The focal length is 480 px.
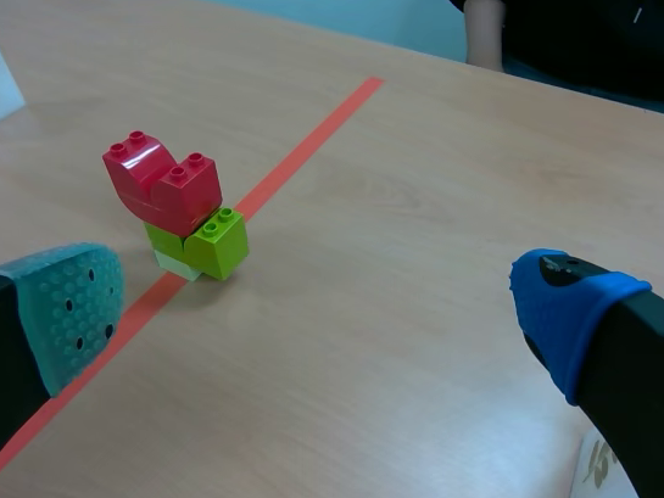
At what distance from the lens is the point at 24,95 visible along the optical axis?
54.5 cm

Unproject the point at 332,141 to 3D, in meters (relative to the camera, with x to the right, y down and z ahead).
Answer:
(0.001, -0.106, 0.476)

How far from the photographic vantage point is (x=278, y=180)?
1.435ft

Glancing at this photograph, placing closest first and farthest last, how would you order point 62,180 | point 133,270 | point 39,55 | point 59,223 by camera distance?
point 133,270 < point 59,223 < point 62,180 < point 39,55

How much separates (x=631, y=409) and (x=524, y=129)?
0.46 metres

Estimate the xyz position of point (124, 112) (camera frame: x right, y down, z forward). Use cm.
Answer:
(-21.8, -14.4, 51.7)

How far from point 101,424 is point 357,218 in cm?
23.4

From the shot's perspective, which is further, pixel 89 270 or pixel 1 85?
pixel 1 85

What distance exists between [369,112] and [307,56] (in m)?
0.15

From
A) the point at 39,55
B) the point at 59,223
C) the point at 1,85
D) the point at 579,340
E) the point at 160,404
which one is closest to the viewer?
the point at 579,340

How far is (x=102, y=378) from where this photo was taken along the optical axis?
1.013ft

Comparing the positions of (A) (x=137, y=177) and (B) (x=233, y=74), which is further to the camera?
(B) (x=233, y=74)

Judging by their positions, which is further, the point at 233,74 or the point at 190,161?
the point at 233,74

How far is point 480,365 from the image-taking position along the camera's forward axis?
1.004ft

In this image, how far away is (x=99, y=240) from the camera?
0.39 metres

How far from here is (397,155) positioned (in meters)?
0.46

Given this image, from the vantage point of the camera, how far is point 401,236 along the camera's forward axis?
1.268ft

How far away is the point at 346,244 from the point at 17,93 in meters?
0.40

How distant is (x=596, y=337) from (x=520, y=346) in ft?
0.81

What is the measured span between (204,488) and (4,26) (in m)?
0.70

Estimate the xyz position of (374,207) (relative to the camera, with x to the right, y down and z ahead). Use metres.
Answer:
(0.037, -0.036, 0.410)

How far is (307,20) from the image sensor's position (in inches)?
41.43

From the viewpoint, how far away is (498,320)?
1.079 feet
